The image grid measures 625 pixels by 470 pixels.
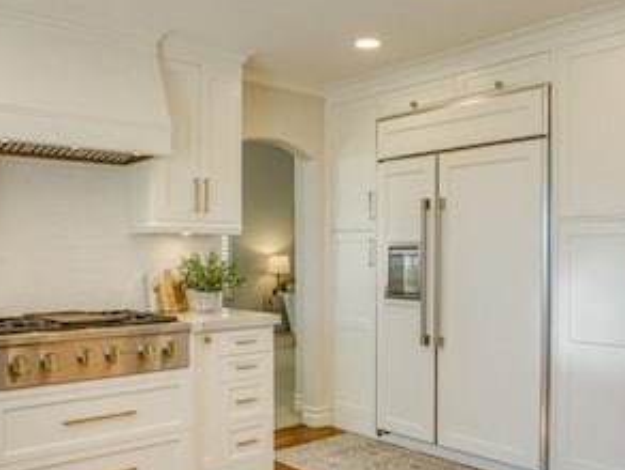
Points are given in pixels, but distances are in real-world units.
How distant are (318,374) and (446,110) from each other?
2.08 m

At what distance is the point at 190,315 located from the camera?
3790mm

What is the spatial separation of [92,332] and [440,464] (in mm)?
2245

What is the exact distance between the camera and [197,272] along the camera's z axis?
3.83 meters

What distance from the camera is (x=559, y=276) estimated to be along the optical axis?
3539mm

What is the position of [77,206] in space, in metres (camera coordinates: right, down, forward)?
(-1.31, -0.16, 3.73)

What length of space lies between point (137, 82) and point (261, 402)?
1895 mm

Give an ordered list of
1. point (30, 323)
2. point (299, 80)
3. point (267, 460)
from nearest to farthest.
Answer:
point (30, 323) → point (267, 460) → point (299, 80)

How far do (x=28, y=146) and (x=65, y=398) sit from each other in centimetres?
124

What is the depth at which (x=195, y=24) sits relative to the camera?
11.7 ft

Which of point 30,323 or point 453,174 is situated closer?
point 30,323

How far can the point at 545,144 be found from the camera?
12.0 feet

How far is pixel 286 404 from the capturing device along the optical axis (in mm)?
5656

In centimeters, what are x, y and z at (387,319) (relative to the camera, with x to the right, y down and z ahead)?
(50, 57, 445)

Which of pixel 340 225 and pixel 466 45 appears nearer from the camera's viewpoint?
pixel 466 45

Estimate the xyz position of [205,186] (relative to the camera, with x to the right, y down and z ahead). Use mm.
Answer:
(-625, -278, 3914)

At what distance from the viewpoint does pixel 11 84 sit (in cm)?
315

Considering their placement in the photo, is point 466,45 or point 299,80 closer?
point 466,45

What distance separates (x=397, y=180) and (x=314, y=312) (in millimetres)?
1195

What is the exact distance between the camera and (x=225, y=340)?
3644 mm

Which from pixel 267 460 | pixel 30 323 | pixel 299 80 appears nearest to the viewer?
pixel 30 323

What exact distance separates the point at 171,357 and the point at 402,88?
2.32m

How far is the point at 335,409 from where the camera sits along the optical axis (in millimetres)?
4853
